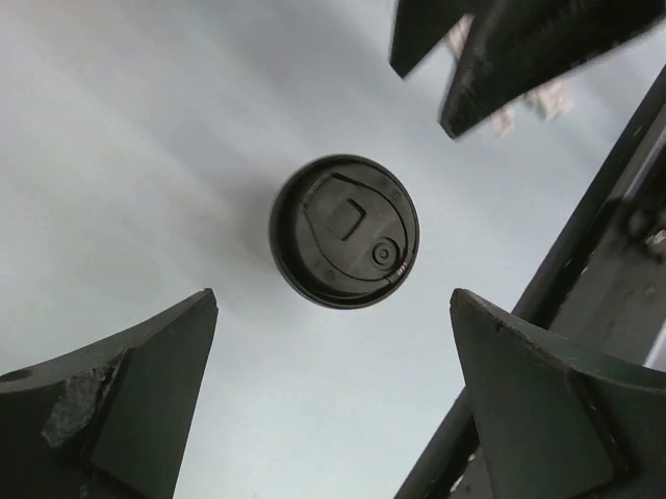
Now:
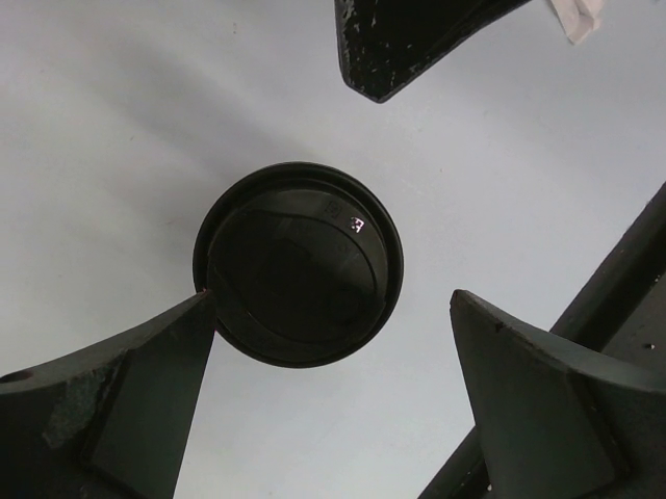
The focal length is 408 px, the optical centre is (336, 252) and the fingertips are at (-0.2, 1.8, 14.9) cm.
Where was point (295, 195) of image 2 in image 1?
[359, 171]
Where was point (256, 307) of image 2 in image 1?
[324, 246]
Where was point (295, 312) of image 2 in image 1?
[351, 254]
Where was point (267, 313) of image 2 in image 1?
[332, 252]
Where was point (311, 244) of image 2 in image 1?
[367, 206]
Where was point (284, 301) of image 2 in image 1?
[344, 245]
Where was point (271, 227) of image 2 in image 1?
[341, 188]
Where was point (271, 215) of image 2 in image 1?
[342, 179]
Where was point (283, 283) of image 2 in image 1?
[345, 231]
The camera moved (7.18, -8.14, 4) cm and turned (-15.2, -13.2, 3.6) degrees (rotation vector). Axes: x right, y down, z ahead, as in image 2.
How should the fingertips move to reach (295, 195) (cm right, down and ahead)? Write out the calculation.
Same point in image 1: (359, 171)
Lens distortion: small
With the camera's turn undone = (359, 171) rotated by (15.2, 13.2, -3.6) degrees = (454, 38)
Shift in x = 454 - 295 = 159 px
Pixels from centre = 454 - 336 = 118 px
Depth = (focal length * move right - pixels from centre * move ahead) / shift = (408 * 7.18 - 118 * 4) / 159 = (2929.44 - 472) / 159 = 2457.44 / 159 = 15.5 cm
Right of the camera = (x - centre x) * depth / focal length = (295 - 336) * 15.5 / 408 = -1.6 cm
Down from the camera = (y - centre y) * depth / focal length = (195 - 252) * 15.5 / 408 = -2.2 cm
Offset = (right, down, depth) - fingertips = (-1.6, -2.2, 15.5) - (-0.2, 1.8, 14.9) = (-1.4, -4.0, 0.6) cm
Would the fingertips close on that exact spot? no
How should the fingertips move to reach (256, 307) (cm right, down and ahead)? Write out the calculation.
Same point in image 1: (324, 246)
Lens distortion: small
With the camera's turn undone = (324, 246) rotated by (15.2, 13.2, -3.6) degrees = (417, 131)
Shift in y = 131 - 307 = -176 px
Pixels from centre = 131 - 252 = -121 px
Depth = (focal length * move down - pixels from centre * move ahead) / shift = (408 * (-8.14) - (-121) * 4) / (-176) = (-3321.12 - (-484)) / (-176) = -2837.12 / (-176) = 16.1 cm
Right of the camera = (x - centre x) * depth / focal length = (256 - 336) * 16.1 / 408 = -3.2 cm
Down from the camera = (y - centre y) * depth / focal length = (307 - 252) * 16.1 / 408 = 2.2 cm
Offset = (right, down, depth) - fingertips = (-3.2, 2.2, 16.1) - (-0.2, 1.8, 14.9) = (-3.0, 0.4, 1.2) cm
Would the fingertips close on that exact spot? maybe
